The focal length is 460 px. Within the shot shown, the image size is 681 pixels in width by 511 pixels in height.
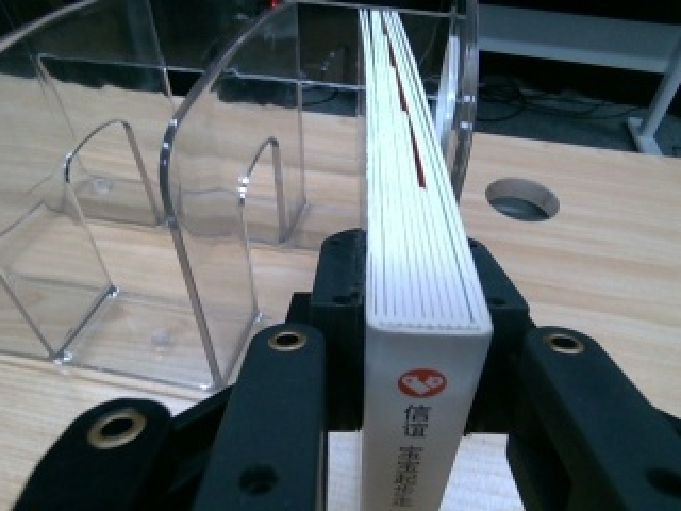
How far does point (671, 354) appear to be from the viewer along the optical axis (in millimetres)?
222

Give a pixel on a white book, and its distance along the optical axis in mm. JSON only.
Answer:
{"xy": [422, 265], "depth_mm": 78}

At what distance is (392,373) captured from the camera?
0.240 ft

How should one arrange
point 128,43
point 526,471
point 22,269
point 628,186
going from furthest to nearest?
point 628,186, point 128,43, point 22,269, point 526,471

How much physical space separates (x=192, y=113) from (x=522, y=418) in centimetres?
11.9

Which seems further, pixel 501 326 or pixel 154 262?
pixel 154 262

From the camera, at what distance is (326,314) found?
3.07 inches

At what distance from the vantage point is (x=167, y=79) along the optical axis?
26.2 cm

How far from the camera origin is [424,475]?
0.09 metres

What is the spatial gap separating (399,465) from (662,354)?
204mm

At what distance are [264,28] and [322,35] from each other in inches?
1.96

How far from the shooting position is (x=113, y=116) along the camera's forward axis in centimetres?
22.7

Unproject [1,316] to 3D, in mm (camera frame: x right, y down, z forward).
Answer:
(-172, 31, 241)

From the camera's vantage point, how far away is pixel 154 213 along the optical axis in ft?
0.97

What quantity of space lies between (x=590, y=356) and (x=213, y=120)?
0.431 feet

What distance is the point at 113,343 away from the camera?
0.23 metres

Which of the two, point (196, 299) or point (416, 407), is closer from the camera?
point (416, 407)

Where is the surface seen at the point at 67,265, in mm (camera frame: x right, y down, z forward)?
(-122, 4, 212)
